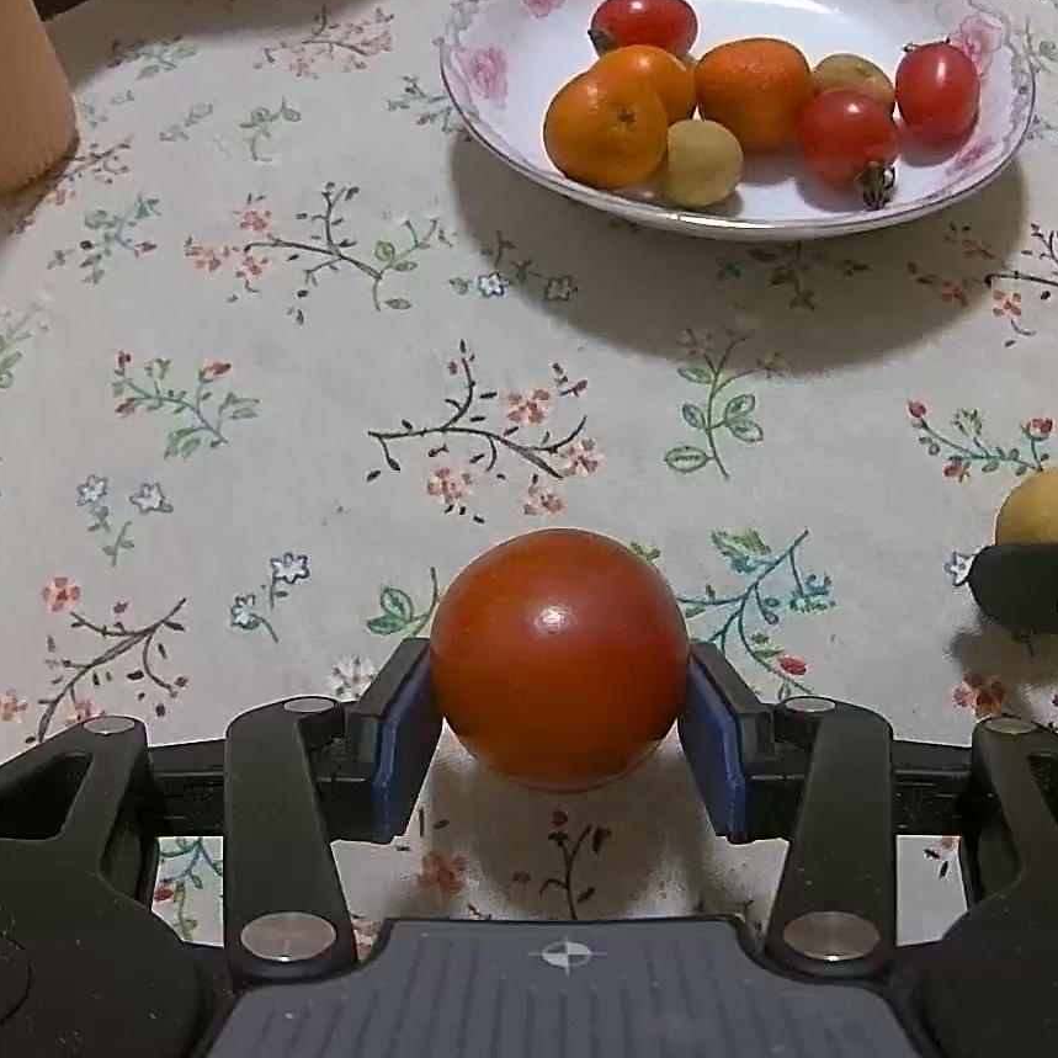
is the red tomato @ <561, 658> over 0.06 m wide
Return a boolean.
False
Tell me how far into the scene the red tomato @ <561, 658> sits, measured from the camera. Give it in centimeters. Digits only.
13.0
